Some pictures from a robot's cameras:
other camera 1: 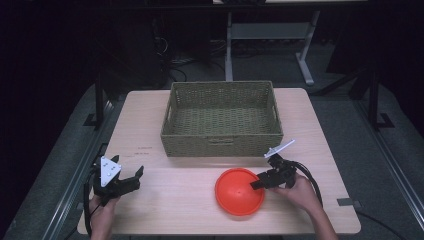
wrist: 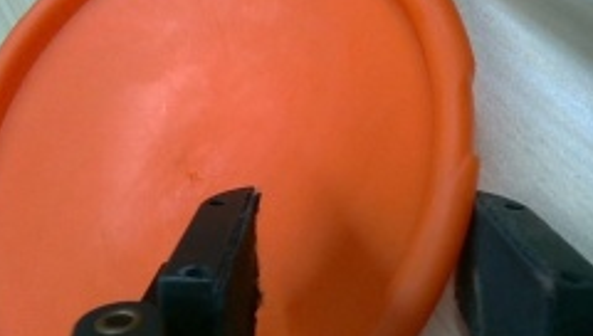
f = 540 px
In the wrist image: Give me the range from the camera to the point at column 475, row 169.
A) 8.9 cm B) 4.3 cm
A
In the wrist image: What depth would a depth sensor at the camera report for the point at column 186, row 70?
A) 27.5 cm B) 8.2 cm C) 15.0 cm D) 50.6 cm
C
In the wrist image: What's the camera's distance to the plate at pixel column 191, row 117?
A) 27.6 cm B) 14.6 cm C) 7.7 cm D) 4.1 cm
B
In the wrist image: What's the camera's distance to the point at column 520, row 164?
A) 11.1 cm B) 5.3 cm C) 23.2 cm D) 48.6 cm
A
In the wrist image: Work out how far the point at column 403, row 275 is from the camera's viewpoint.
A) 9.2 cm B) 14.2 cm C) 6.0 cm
A
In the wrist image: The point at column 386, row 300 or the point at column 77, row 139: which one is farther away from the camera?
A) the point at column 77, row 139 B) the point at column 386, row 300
A
